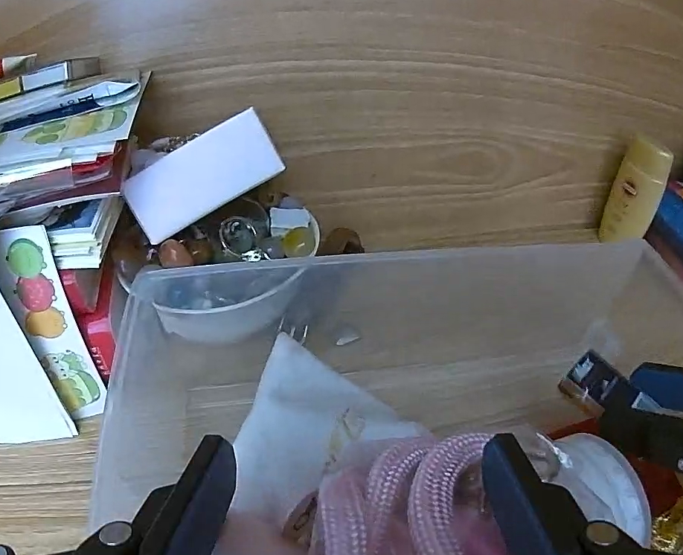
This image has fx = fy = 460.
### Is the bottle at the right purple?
No, it's yellow

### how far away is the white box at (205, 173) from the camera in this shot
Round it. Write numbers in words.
eight inches

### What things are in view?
Plastic tub, bowl of trinkets, papers, bottle, pink coils

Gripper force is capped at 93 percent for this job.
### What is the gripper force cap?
93 percent

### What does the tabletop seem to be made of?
Wood or wood-effect laminate

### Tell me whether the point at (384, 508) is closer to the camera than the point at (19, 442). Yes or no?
yes

